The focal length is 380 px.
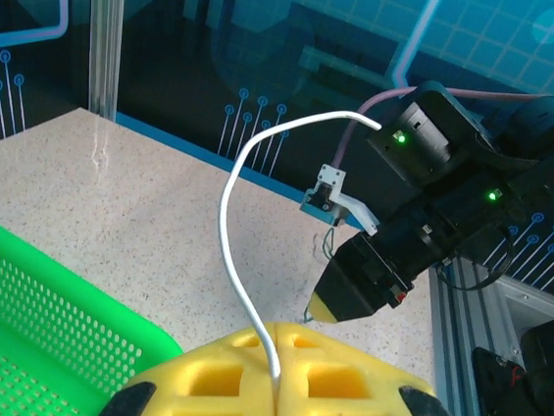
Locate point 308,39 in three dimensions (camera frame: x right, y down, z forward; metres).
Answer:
(0.049, -0.264, 0.594)

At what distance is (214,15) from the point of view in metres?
0.616

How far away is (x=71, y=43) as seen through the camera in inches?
24.68

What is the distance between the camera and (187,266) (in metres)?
0.490

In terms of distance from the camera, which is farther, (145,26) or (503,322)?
(145,26)

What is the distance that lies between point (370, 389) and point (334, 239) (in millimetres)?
569

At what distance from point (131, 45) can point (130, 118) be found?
5.56 inches

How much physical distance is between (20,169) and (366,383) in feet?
2.006

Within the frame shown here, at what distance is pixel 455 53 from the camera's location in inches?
21.51

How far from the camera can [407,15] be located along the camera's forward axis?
539 mm

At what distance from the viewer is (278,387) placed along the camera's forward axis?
64mm

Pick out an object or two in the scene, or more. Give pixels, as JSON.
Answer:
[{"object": "white cable", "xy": [224, 224]}]

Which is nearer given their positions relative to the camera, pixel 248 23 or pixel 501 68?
pixel 501 68

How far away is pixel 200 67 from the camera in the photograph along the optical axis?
669mm

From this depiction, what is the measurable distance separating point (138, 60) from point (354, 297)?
59.8 centimetres

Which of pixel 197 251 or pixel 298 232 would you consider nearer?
pixel 197 251

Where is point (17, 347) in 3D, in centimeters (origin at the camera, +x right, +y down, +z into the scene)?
(-23.5, 12.6, 33.9)

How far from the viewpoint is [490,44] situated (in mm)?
529
